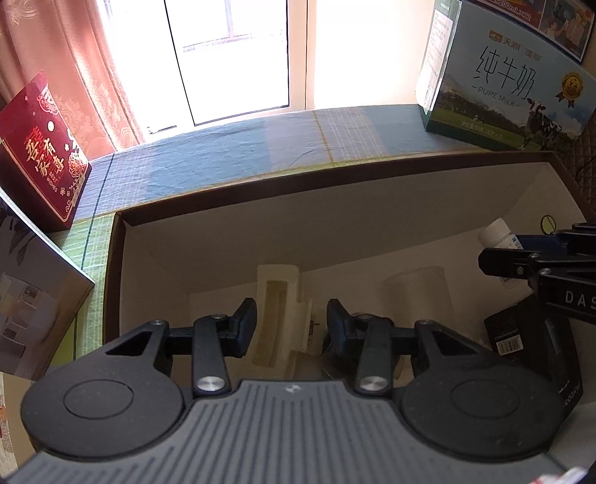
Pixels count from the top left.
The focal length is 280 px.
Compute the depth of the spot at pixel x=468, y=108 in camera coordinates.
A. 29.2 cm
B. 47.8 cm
A.
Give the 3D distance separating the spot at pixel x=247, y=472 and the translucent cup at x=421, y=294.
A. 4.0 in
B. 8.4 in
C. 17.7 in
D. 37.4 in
B.
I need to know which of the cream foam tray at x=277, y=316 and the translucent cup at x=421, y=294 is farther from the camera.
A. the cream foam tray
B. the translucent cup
B.
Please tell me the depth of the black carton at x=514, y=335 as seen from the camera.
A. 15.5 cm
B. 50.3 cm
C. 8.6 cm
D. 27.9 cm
A.
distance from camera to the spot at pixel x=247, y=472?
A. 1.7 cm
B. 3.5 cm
B.
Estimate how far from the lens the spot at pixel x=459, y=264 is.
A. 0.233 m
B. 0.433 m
A.
